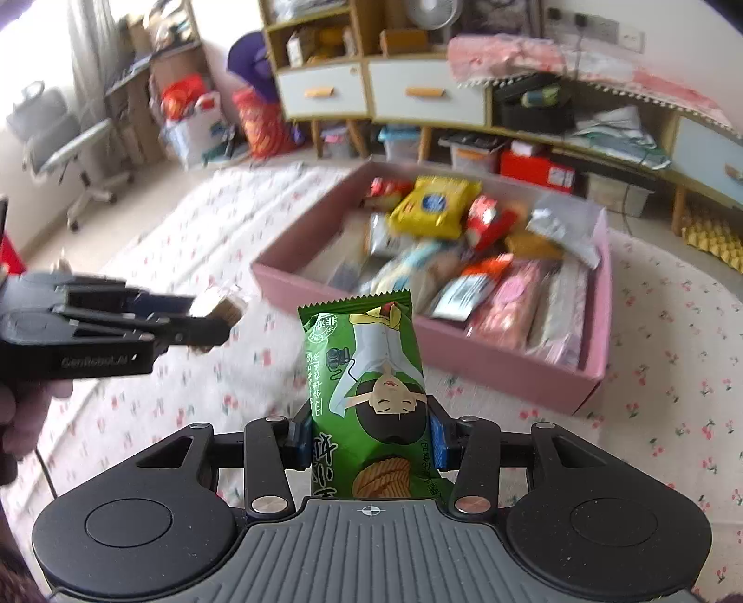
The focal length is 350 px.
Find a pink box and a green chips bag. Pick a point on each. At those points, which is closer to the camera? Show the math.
Pink box: at (558, 388), depth ≈ 17.7 cm
Green chips bag: at (372, 449), depth ≈ 10.2 cm
Depths: 10.2 < 17.7
Answer: green chips bag
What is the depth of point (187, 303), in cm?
21.2
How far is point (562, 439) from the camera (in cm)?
7.7
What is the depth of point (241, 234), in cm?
37.4
